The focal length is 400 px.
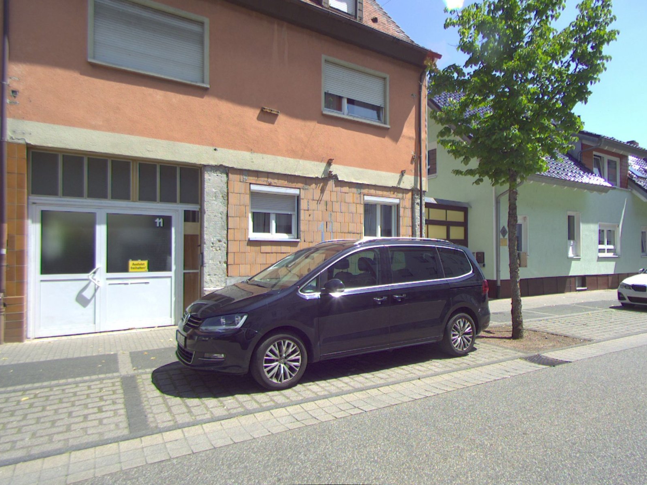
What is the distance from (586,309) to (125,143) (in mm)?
11580

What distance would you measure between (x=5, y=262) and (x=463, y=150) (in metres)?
7.94

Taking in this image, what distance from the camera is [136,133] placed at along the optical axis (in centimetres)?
779

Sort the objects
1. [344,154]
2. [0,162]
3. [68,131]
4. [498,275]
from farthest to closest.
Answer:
[498,275], [344,154], [68,131], [0,162]

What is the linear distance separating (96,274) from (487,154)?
25.3ft

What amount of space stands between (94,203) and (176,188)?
151cm

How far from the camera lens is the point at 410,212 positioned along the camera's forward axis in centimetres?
1148

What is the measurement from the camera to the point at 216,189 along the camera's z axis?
28.2ft

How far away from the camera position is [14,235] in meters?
6.86

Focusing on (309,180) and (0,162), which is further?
(309,180)

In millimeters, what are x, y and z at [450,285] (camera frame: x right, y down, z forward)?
(1900, 615, 5898)

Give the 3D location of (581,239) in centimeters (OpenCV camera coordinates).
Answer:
(1075, -11, 1625)

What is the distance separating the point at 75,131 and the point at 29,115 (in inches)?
26.5

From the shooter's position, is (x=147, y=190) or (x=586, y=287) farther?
(x=586, y=287)

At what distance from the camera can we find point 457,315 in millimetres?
5958

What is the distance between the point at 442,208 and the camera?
1362 centimetres

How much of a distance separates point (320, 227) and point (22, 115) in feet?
19.9

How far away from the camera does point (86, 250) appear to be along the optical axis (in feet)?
25.1

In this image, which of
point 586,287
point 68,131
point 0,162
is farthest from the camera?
point 586,287

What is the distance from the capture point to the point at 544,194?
14928 mm

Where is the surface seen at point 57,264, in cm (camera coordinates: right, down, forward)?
(-484, 38, 741)

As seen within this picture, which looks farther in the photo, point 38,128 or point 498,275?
point 498,275

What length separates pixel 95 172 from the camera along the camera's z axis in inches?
303
